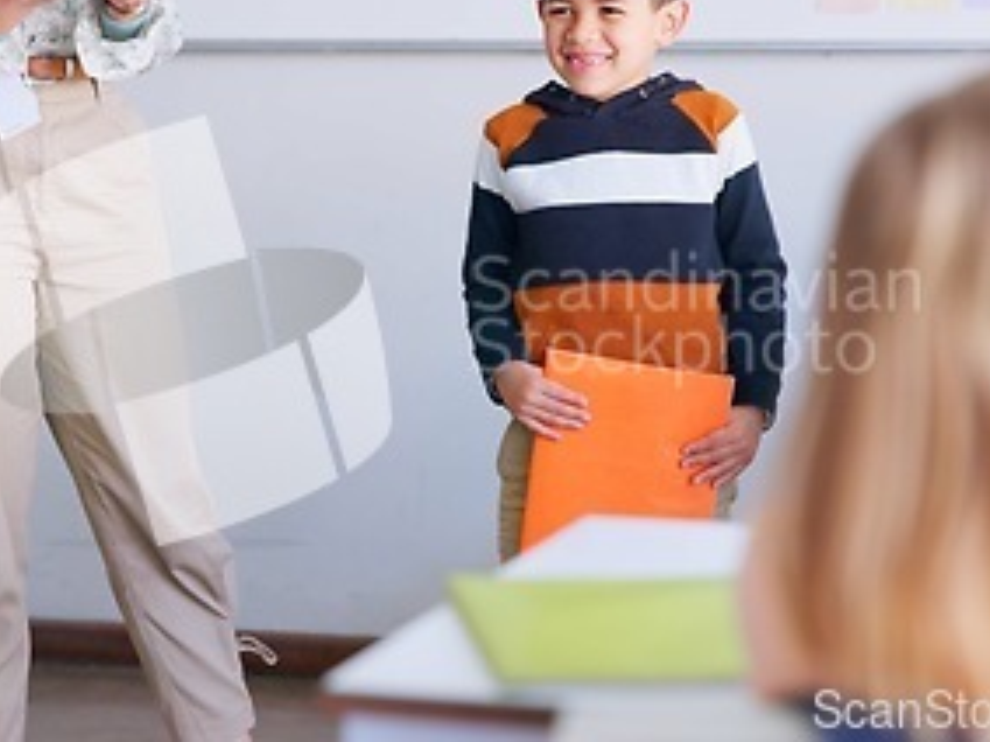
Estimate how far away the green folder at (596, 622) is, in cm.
142.1
